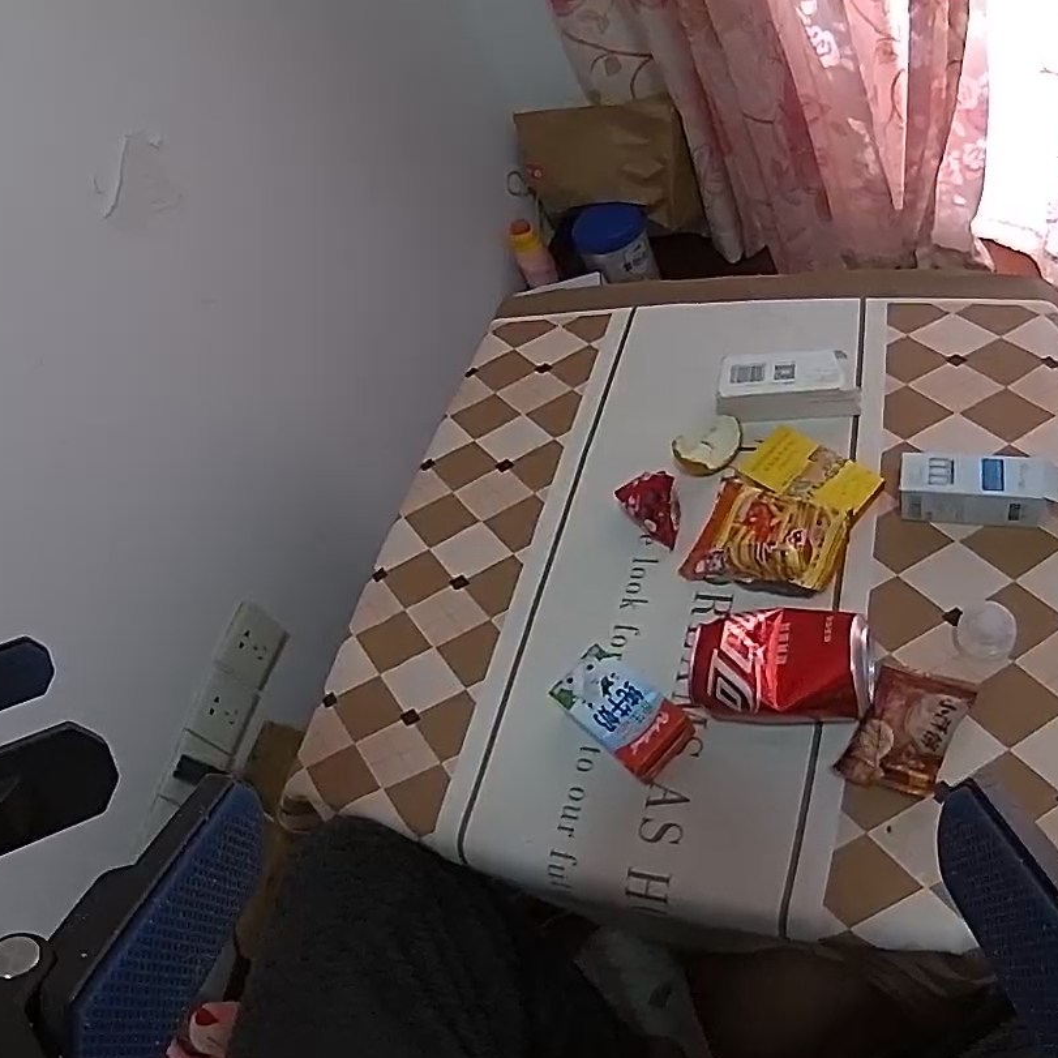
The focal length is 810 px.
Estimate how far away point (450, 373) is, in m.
1.291
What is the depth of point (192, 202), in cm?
79.2
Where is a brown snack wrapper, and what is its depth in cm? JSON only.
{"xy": [909, 729], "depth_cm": 45.2}
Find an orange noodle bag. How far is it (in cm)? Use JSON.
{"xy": [772, 536], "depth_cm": 56.5}
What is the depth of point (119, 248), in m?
0.718
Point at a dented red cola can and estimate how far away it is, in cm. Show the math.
Location: (779, 667)
Edge pixels: (686, 661), (873, 665)
Size in pixels = √((873 - 686)² + (665 - 661)²) = 187 px
Real size ≈ 11.3 cm
Depth = focal length × real size / size in pixels = 810 × 11.3 / 187 = 48.9 cm
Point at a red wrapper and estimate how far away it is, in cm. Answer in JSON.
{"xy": [651, 504], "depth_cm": 60.1}
